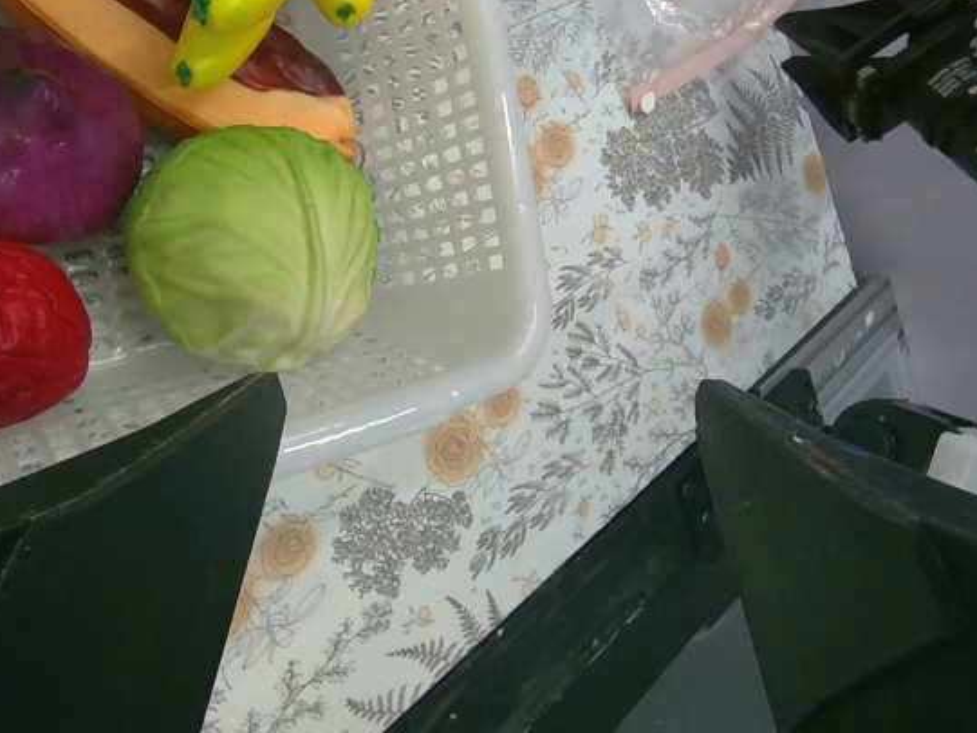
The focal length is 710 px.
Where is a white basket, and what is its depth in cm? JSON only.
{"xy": [457, 322], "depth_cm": 32.3}
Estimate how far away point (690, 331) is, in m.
0.538
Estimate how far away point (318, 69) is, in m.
0.339
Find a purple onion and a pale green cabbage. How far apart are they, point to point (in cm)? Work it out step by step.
Purple onion: at (35, 132), depth ~ 23.1 cm
Pale green cabbage: at (251, 231), depth ~ 24.9 cm
Offset in the image plane ~ 7.3 cm
Depth offset = 24.9 - 23.1 = 1.8 cm
Distance = sqrt(offset in the image plane**2 + depth offset**2) = sqrt(7.3**2 + 1.8**2) = 7.5 cm
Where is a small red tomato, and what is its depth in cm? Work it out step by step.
Position in the image: (8, 313)
Opposite edges: (9, 242), (9, 425)
Size in the image = 425 - 242 = 183 px
Real size ~ 6.0 cm
Distance from the camera = focal length * real size / size in the image = 710 * 6.0 / 183 = 23.3 cm
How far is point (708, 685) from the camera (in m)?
0.524
